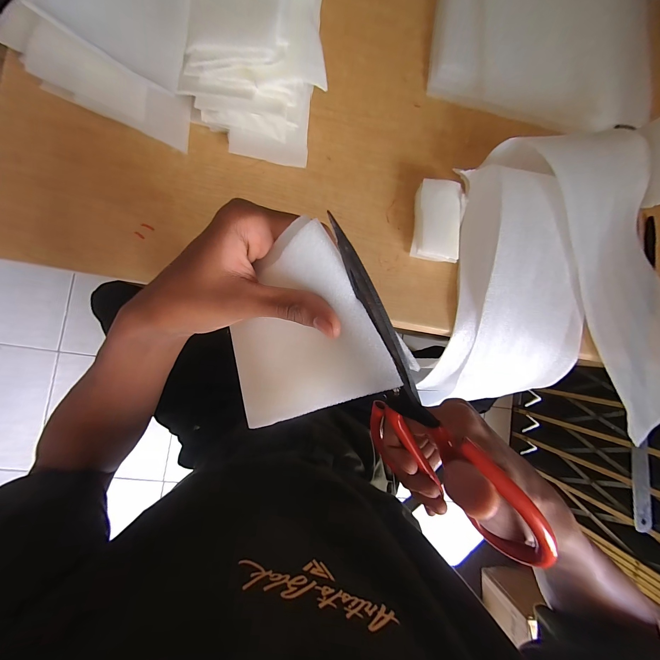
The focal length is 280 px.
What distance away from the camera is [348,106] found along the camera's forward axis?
350 mm

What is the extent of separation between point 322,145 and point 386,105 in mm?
101

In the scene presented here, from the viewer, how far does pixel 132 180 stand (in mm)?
323

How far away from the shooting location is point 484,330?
363mm

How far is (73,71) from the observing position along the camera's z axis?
26.6cm

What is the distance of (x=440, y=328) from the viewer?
0.365m

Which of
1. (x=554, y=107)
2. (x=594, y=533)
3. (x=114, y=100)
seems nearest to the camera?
(x=114, y=100)

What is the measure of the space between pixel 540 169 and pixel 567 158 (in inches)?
1.13

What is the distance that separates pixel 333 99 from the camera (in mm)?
347

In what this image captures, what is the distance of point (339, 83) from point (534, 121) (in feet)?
0.882

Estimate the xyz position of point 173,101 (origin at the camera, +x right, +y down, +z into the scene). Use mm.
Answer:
(-172, -250, 310)

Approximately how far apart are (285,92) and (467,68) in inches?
9.83

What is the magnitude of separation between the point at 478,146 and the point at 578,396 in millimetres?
957

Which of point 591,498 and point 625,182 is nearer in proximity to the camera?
point 625,182

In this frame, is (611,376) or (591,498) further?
(591,498)

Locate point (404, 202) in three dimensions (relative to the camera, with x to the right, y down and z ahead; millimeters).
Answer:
(96, -164, 363)

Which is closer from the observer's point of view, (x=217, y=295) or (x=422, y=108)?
(x=217, y=295)

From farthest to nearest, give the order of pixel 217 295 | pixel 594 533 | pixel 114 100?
pixel 594 533 → pixel 114 100 → pixel 217 295

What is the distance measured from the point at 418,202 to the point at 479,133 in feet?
0.475

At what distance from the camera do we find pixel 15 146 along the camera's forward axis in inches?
11.79

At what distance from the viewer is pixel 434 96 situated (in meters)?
0.367

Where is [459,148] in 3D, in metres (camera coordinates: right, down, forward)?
(0.173, -0.241, 0.377)

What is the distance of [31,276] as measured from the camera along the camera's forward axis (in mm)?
926
